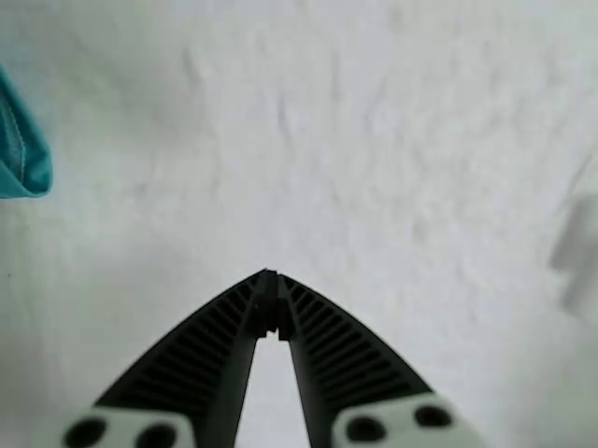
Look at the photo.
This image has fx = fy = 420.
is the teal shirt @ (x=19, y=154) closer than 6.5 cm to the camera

no

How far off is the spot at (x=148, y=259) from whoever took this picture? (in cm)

18.8 cm

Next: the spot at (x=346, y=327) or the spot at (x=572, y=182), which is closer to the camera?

the spot at (x=346, y=327)

